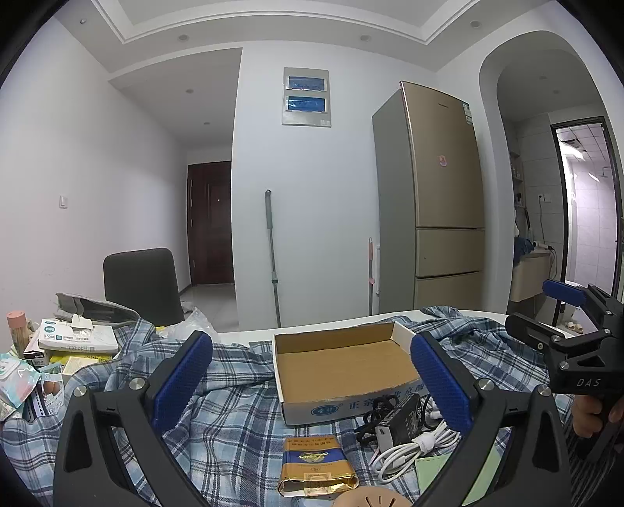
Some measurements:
I need to know which of the mop at (272, 254) and the empty cardboard box at (343, 363) is farther from the camera. mop
which of the spot at pixel (255, 266) and the dark chair at (143, 283) does the camera see from farther away spot at pixel (255, 266)
If I'm looking through this camera, how far away is the blue plaid shirt at (234, 420)? Answer in inches. Digits only. 9.1
Which is the closer of the two, the fridge at (433, 194) or the spot at pixel (221, 339)? spot at pixel (221, 339)
Tell me the distance from the viewpoint to the spot at pixel (226, 444). Answer in inches. Digits only. 7.2
